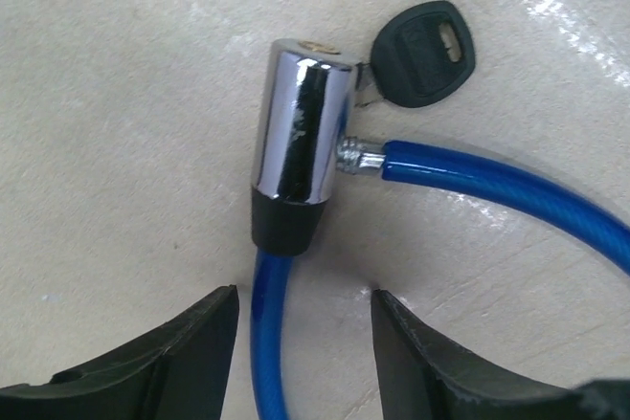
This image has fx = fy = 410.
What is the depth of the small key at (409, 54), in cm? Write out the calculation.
True span ≈ 2.9 cm
Edges: (371, 54), (474, 54)
Span in the image = 474 - 371 = 103 px
Distance = focal length × true span / span in the image = 410 × 2.9 / 103 = 11.5 cm
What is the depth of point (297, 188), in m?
0.12
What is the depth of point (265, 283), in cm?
14.6
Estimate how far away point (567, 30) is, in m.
0.12
